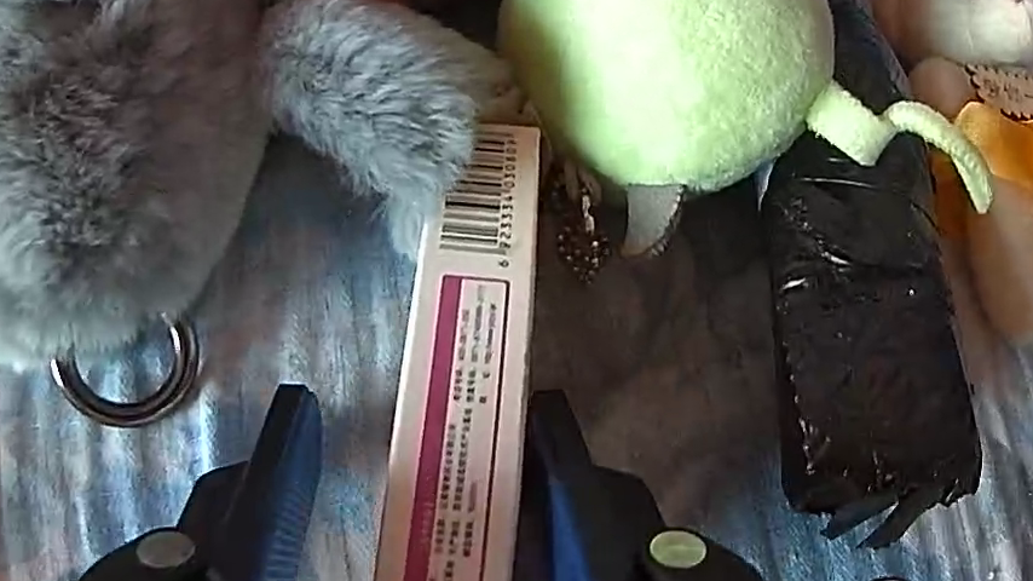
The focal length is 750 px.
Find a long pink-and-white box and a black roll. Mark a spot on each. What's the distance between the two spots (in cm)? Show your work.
Long pink-and-white box: pixel (457, 431), depth ≈ 10.1 cm
Black roll: pixel (863, 346), depth ≈ 9.7 cm
Gap in the image plane ≈ 6.2 cm
Depth gap = 10.1 − 9.7 = 0.4 cm
Straight-line distance = √(gap in the image plane² + depth gap²) = √(6.2² + 0.4²) = 6.2 cm
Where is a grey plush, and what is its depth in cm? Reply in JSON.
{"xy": [28, 153], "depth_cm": 9.4}
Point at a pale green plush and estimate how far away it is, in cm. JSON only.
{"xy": [670, 32], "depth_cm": 10.6}
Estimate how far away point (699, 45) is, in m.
0.105
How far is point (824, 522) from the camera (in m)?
0.111
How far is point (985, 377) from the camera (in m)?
0.124
